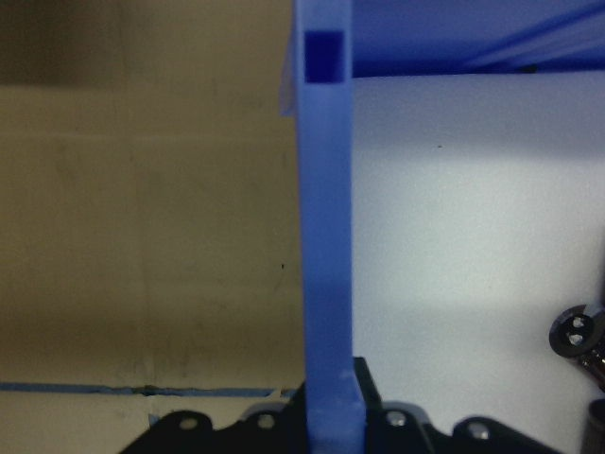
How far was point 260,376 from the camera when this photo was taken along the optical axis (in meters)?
0.40

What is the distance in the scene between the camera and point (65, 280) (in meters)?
0.37

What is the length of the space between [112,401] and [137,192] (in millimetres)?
206

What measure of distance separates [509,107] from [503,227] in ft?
0.31

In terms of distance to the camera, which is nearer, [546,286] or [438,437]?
[438,437]

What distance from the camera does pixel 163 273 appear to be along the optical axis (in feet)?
1.20

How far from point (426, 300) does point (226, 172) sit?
0.20m

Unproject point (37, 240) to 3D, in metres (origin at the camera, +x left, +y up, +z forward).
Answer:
(0.219, -0.012, 0.355)

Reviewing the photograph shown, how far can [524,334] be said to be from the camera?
38.4cm

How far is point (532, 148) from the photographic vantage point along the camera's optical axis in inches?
13.06

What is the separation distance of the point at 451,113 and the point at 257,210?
0.537 feet

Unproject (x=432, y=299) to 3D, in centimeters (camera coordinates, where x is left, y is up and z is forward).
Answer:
(-10.7, -6.2, 37.2)

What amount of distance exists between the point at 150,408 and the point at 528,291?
0.36m

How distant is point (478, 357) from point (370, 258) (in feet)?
0.46

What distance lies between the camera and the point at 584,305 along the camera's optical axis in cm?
37.4

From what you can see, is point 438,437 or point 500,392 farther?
point 500,392

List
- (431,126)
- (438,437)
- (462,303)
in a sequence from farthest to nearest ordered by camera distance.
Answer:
(462,303) → (431,126) → (438,437)

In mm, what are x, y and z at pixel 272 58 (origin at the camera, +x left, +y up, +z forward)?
(24, 120, 312)

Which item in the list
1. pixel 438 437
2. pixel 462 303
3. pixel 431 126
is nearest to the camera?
pixel 438 437

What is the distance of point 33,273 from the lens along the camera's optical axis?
0.36 m

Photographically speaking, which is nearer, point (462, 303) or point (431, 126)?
point (431, 126)

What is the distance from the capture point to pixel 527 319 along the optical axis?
1.245ft

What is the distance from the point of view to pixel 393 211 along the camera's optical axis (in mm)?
347
